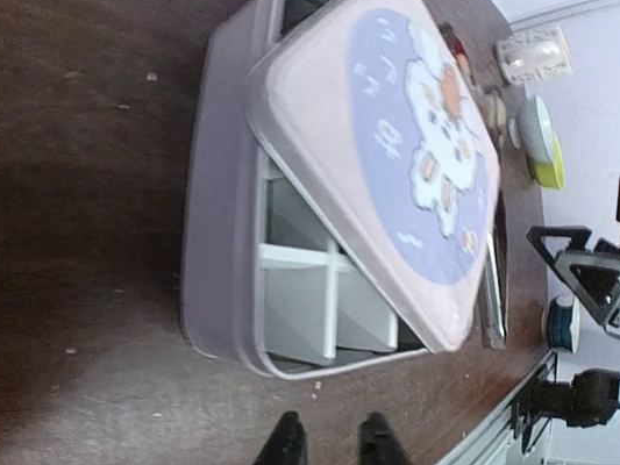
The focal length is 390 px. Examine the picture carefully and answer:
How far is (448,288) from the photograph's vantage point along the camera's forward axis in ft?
0.642

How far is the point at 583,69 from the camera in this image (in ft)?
2.119

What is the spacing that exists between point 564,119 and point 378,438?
851 mm

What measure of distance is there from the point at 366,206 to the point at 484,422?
39.3 centimetres

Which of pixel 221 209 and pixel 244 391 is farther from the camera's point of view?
pixel 244 391

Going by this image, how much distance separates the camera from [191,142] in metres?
0.179

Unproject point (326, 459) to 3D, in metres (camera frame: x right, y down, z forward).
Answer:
(0.009, 0.145, 0.221)

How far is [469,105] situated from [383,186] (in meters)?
0.147

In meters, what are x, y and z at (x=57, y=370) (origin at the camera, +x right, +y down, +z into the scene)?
(-0.100, 0.054, 0.126)

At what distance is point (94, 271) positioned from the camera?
14.3cm

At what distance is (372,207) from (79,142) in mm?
125

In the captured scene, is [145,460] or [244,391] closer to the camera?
[145,460]

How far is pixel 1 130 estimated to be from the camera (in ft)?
0.384

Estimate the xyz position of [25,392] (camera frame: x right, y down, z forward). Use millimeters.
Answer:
(-110, 61, 115)

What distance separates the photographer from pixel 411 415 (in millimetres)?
290

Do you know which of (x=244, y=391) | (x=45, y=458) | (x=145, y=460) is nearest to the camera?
(x=45, y=458)

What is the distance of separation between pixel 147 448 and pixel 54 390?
0.163 ft

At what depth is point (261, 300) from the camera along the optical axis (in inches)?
5.21

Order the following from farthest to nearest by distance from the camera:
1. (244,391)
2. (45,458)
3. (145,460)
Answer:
(244,391)
(145,460)
(45,458)

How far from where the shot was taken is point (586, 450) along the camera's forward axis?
1.959 ft

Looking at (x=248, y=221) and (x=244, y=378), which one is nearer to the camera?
(x=248, y=221)

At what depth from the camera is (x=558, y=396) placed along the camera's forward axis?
0.487 metres

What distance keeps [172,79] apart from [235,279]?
10.5 centimetres
